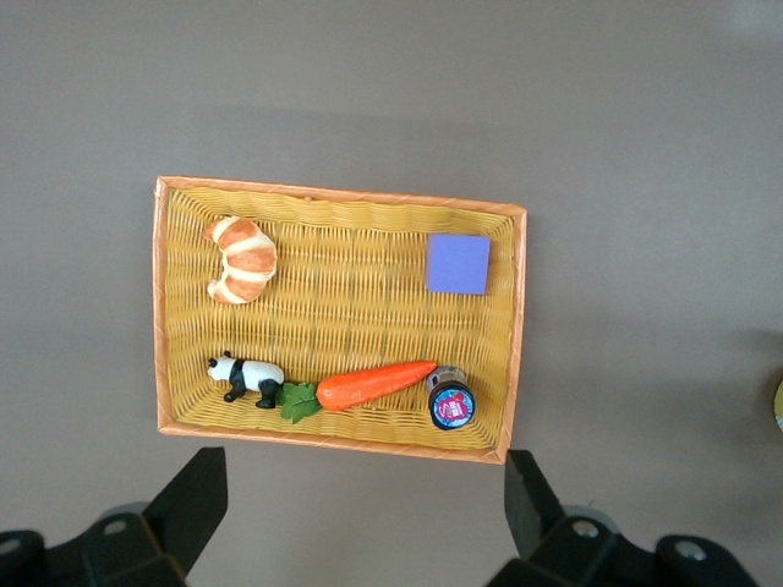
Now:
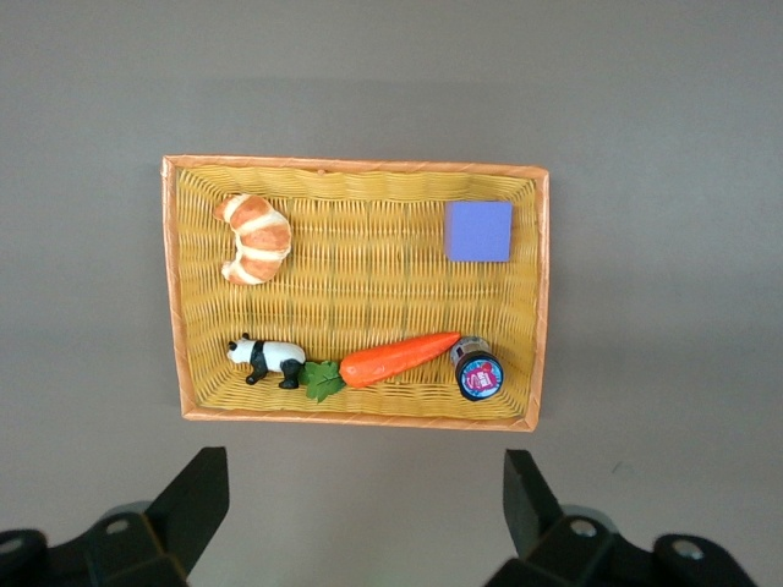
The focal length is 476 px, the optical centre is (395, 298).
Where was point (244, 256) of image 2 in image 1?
[229, 276]
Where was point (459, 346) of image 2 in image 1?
[435, 375]
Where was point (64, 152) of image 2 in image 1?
[65, 167]
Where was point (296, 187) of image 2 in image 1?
[284, 212]
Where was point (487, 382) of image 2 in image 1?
[459, 412]
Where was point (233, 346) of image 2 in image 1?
[213, 363]
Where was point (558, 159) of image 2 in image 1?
[540, 198]
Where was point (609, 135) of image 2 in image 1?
[589, 177]
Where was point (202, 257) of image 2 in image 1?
[189, 275]
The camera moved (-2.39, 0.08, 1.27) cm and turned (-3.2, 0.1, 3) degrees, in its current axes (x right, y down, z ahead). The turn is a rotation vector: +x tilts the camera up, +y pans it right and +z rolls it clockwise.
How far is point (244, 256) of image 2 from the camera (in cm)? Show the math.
Same point in image 1: (229, 276)
Lens distortion: small
With the camera's turn undone = (229, 276) rotated by (3.2, -0.1, -3) degrees = (226, 258)
Parallax in x = 226 - 244 = -18 px
Pixels from centre = 226 - 395 = -169 px
Depth = (focal length * move right - pixels from centre * move ahead) / parallax = (476 * (-2.39) - (-169) * 1.27) / (-18) = (-1137.64 - (-214.63)) / (-18) = -923.01 / (-18) = 51.3 cm
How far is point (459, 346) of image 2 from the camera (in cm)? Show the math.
Same point in image 1: (435, 375)
Lens distortion: small
With the camera's turn undone = (435, 375) rotated by (3.2, -0.1, -3) degrees = (437, 346)
Parallax in x = 437 - 459 = -22 px
Pixels from centre = 437 - 395 = 42 px
Depth = (focal length * move right - pixels from centre * move ahead) / parallax = (476 * (-2.39) - 42 * 1.27) / (-22) = (-1137.64 - 53.34) / (-22) = -1190.98 / (-22) = 54.1 cm
